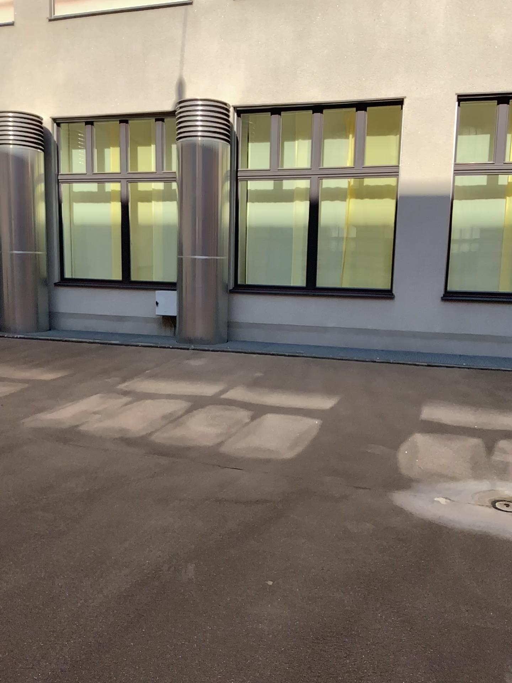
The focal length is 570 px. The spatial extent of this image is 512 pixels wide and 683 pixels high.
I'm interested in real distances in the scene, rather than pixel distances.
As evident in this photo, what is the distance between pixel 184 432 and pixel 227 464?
754mm

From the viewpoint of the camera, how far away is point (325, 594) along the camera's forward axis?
98.3 inches

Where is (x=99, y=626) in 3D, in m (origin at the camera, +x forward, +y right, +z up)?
(2.23, -0.62, -1.12)

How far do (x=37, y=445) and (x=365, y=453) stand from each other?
2461mm

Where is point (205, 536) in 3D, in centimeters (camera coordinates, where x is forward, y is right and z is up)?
(299, -27, -103)

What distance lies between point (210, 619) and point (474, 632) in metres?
1.06

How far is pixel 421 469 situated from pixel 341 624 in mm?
1953

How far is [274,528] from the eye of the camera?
10.3 feet

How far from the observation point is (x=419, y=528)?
3.21 m

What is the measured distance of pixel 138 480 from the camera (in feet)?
12.1

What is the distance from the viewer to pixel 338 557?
2.83 metres

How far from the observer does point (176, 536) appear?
9.77ft

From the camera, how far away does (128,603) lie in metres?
2.39

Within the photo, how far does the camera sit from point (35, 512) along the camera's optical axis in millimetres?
3191

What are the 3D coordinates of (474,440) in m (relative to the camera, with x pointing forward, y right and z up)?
(4.56, 1.74, -0.80)

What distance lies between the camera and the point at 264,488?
12.0ft
